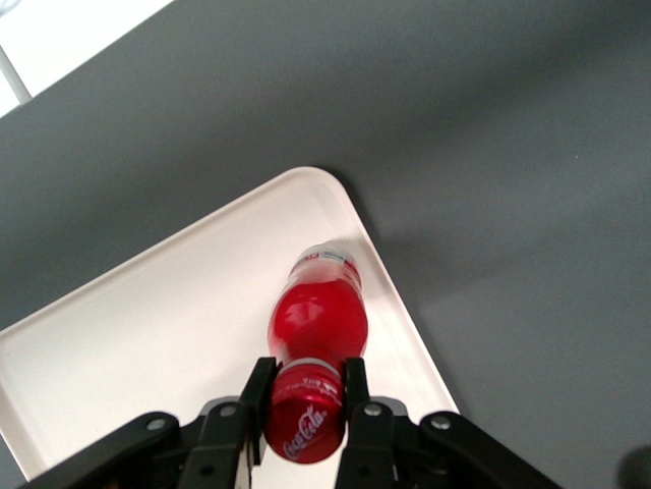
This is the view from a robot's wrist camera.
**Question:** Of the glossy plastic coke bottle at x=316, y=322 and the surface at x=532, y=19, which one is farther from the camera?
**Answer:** surface at x=532, y=19

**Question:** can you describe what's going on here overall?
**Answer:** a black two-fingered gripper is at the bottom of the view with its fingers on either side of a red coca-cola bottle. the bottle is over a pale, round-cornered tray on a plain grey surface. there's a bright white area in the top left corner.

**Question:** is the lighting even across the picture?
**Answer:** no, the top left corner is blown out to white while much of the grey surface is fairly dim.

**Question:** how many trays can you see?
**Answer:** just one

